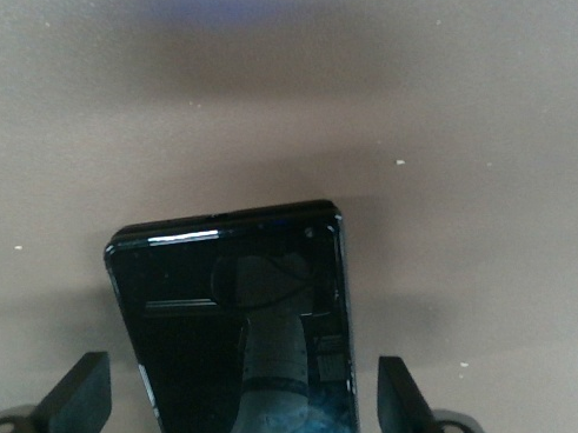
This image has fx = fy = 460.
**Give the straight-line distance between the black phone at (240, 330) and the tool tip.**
roughly 3 centimeters

